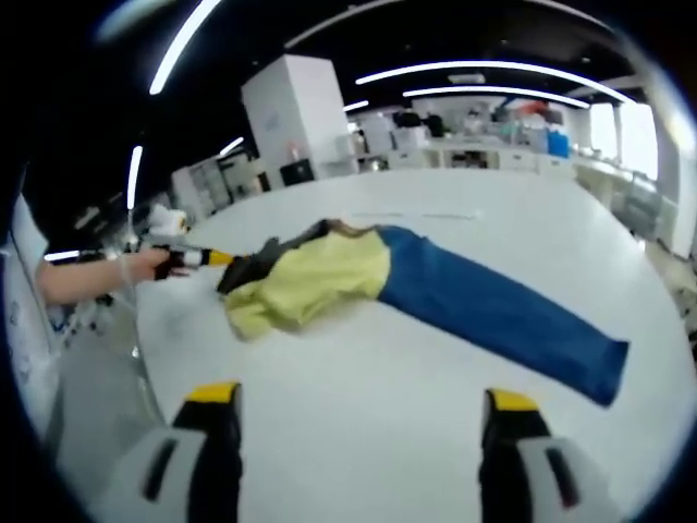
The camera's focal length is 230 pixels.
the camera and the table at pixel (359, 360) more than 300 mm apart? No
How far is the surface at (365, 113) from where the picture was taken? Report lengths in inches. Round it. 197
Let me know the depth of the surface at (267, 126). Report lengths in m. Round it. 2.43
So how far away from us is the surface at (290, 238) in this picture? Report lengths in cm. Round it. 55
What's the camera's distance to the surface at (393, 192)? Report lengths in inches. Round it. 27
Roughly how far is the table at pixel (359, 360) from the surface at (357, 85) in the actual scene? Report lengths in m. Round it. 6.48
